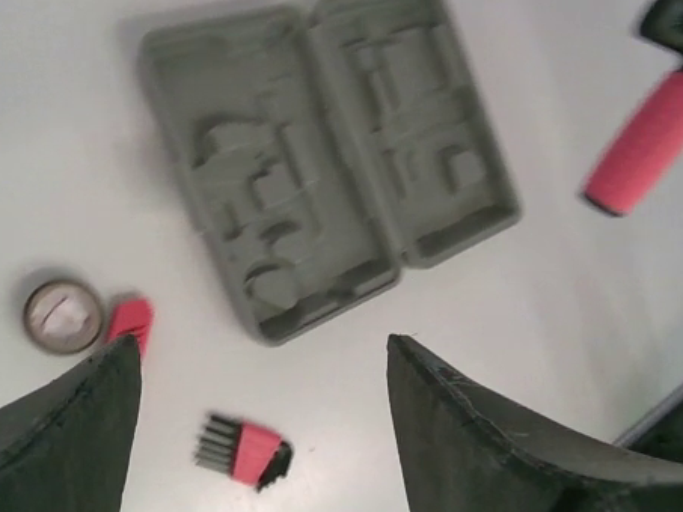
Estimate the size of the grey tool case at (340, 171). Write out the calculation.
True size ≈ 19.9 cm
Edges: (280, 7), (384, 288)
Size in pixels = √((384 - 280)² + (288 - 7)²) = 300 px
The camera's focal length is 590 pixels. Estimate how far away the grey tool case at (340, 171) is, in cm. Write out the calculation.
Distance = focal length × true size / size in pixels = 590 × 19.9 / 300 = 39.1 cm
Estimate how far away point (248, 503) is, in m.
0.365
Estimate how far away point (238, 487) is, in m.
0.363
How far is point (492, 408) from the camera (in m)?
0.095
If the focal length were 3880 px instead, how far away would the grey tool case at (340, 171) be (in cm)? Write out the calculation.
Distance = focal length × true size / size in pixels = 3880 × 19.9 / 300 = 257.4 cm
